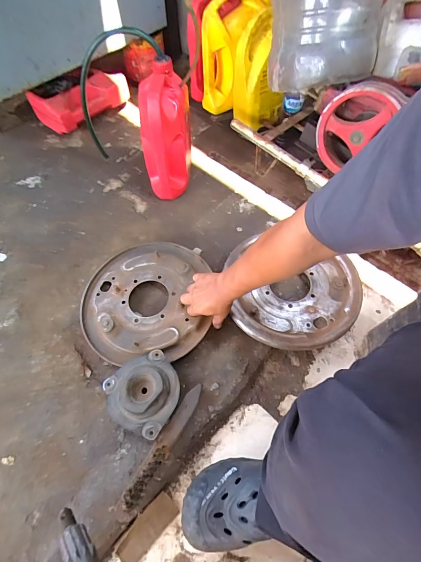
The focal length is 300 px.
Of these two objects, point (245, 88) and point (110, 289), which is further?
point (245, 88)

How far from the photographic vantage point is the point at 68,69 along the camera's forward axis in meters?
0.84

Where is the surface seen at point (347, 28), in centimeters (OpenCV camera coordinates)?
(25.4, -46.9, 56.6)

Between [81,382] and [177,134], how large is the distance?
23.14 inches

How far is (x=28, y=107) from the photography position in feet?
3.10

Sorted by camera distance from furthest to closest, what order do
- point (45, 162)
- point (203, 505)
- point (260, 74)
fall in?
point (45, 162) → point (260, 74) → point (203, 505)

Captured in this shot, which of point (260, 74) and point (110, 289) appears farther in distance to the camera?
point (260, 74)

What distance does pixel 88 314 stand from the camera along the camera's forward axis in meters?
0.68

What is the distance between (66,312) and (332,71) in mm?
762

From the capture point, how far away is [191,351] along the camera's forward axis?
0.65 metres

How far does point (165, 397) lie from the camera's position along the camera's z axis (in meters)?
0.56

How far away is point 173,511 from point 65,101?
1.04m

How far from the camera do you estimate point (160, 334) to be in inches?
24.96

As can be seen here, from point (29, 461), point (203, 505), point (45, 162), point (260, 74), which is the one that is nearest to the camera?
point (203, 505)

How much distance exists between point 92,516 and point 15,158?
3.036ft

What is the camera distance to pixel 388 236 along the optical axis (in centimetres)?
28.2

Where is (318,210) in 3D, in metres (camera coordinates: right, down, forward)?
(0.117, -0.076, 0.329)

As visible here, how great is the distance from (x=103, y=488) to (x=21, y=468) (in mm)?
155

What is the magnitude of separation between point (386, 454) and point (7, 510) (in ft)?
2.02

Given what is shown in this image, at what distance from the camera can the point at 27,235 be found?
77.9cm

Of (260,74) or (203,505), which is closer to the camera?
(203,505)

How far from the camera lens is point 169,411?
0.55 metres

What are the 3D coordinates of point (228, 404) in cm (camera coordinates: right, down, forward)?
(3.6, 24.2, 59.7)
